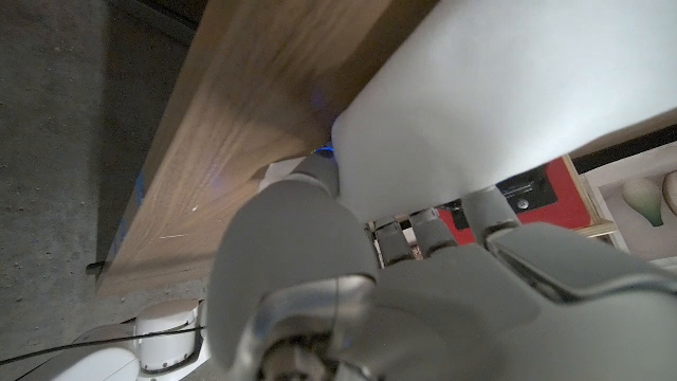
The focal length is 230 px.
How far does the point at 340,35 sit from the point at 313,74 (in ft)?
0.060

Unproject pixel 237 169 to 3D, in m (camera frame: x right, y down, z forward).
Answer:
(-0.068, -0.020, 0.155)

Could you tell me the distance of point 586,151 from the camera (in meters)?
0.439

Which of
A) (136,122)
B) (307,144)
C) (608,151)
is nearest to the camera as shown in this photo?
(307,144)

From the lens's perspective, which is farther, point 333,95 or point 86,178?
point 86,178

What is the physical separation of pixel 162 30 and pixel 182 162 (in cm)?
79.3

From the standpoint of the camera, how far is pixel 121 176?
0.611m

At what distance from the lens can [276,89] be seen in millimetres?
99

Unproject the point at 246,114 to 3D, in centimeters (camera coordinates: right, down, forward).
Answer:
(-4.3, -3.7, 10.9)

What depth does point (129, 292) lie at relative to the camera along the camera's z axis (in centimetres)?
61.3

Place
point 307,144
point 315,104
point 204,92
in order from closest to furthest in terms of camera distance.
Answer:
point 204,92, point 315,104, point 307,144

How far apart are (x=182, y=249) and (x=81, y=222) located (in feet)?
1.516

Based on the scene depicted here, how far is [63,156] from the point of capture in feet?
1.758

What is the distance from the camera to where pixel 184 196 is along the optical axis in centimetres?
17.1

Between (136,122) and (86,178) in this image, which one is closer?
(86,178)

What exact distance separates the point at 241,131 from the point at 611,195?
67.7 cm

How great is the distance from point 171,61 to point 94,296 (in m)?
0.619

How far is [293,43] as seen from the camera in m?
0.082

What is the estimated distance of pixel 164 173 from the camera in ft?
0.448

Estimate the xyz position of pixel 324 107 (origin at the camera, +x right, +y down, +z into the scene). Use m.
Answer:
(-0.008, -0.044, 0.117)

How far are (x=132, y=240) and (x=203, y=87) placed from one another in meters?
0.222

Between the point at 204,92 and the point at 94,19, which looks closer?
the point at 204,92

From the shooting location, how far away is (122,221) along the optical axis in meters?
0.232
